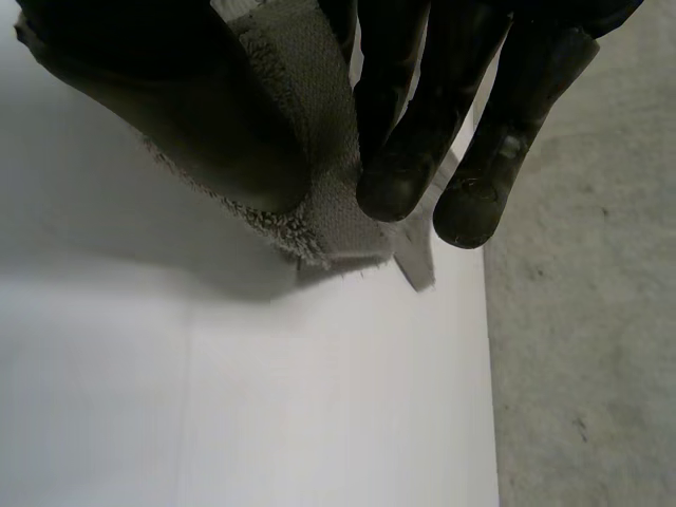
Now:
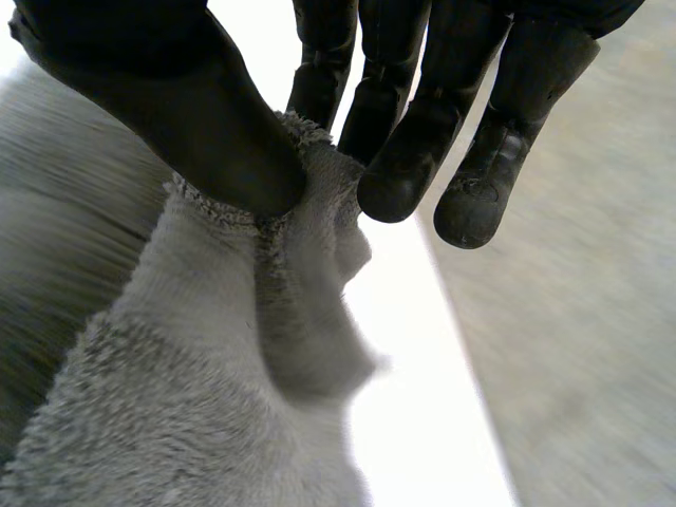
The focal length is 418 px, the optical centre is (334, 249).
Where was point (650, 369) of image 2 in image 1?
[621, 123]
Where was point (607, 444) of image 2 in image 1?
[565, 177]
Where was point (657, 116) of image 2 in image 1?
out of view
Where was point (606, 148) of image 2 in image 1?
out of view
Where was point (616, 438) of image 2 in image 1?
[573, 173]
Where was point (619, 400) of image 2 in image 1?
[586, 146]
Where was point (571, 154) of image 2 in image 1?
out of view
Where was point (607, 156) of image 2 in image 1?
out of view
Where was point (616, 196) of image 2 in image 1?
out of view
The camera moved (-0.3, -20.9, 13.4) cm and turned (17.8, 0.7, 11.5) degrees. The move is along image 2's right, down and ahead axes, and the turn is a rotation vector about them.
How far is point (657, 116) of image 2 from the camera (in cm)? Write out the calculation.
Match in image 1: out of view, so can't triangulate
Depth ≈ 57.9 cm
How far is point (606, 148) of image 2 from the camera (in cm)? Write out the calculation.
Match in image 1: out of view, so can't triangulate
Depth ≈ 60.4 cm
